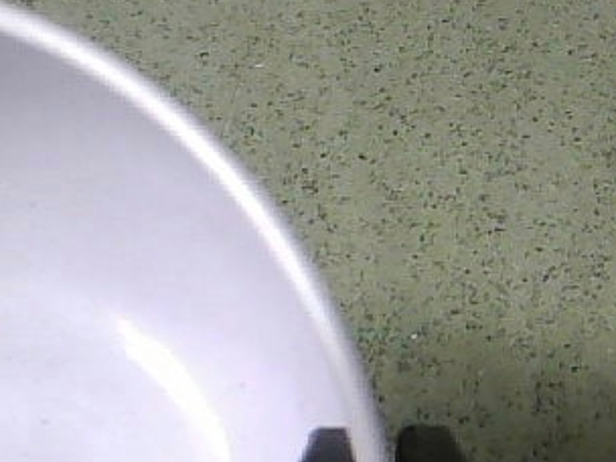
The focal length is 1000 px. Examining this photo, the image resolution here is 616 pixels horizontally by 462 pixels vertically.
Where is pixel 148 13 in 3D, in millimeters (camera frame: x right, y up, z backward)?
(-69, 96, -453)

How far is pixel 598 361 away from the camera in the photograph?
354 millimetres

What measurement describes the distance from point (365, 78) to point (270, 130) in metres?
0.046

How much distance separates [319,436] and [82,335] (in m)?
0.064

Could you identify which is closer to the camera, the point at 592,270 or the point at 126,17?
the point at 592,270

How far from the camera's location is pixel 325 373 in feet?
0.445

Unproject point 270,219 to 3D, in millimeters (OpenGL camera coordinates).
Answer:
(-4, 1, -122)

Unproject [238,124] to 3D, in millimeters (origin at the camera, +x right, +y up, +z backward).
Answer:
(-29, 44, -419)

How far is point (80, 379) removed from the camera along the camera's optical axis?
0.535ft

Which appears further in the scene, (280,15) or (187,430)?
(280,15)

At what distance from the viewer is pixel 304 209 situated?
15.61 inches

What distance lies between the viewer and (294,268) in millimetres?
119

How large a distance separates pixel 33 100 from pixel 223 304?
0.039 metres

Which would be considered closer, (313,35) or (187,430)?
(187,430)

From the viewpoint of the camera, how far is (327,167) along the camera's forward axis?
1.326ft

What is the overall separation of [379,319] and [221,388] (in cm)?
22.2

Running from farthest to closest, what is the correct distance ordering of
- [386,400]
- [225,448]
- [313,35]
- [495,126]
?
[313,35], [495,126], [386,400], [225,448]

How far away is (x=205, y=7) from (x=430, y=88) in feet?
0.357

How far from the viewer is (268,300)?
5.61 inches

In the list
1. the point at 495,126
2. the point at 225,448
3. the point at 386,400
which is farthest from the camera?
the point at 495,126

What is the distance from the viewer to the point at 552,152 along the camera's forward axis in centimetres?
39.5

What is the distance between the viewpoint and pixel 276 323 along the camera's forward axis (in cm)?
14.3

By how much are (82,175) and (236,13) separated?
1.011ft
